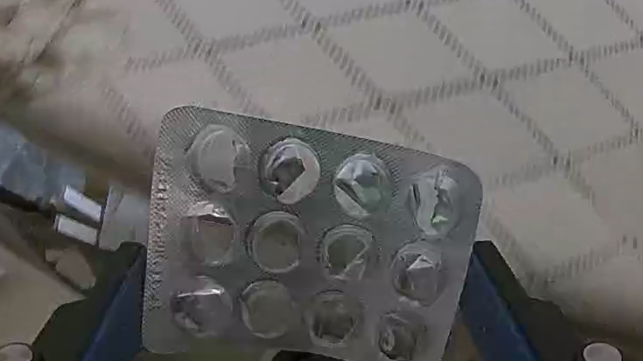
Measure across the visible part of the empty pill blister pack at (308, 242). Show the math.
Actual size ≈ 5.4 cm
Endpoints: (292, 350), (325, 130)
Apparent size = √((325 - 292)² + (350 - 130)²) = 222 px
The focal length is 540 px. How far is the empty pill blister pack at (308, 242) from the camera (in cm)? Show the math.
Distance from the camera = focal length × actual size / apparent size = 540 × 5.4 / 222 = 13.1 cm
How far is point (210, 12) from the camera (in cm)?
30.7
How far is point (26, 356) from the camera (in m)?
0.07
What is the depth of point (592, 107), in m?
0.29
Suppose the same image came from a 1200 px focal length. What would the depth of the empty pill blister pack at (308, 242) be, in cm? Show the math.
Distance from the camera = focal length × actual size / apparent size = 1200 × 5.4 / 222 = 29.2 cm
